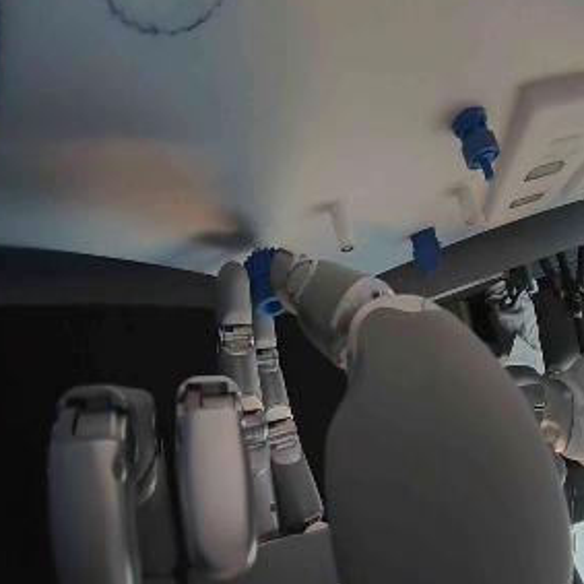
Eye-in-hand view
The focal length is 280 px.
Question: Does point [197, 221] appear deeper in the image than point [327, 91]? Return a boolean.
Answer: true

Question: Which is nearer in depth, point [153, 211] or point [310, 93]?
Answer: point [310, 93]

Question: For this image, determine the depth of point [543, 139]. Give it in centimeters.
Answer: 8.7

Question: Give the 3D distance separating point [232, 252] and point [197, 221]. Give it in centimeters.
Answer: 3.7

